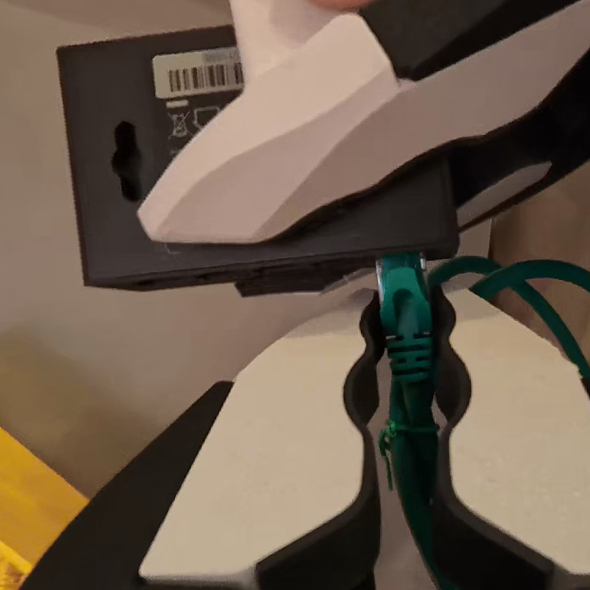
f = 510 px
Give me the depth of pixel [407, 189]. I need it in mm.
107 millimeters
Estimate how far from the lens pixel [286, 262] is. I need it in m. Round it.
0.11 meters
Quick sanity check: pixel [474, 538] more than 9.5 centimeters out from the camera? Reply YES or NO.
NO
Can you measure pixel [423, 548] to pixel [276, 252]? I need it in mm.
72 millimeters
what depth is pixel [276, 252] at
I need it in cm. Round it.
11 centimeters
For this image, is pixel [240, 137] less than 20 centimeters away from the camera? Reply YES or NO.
YES
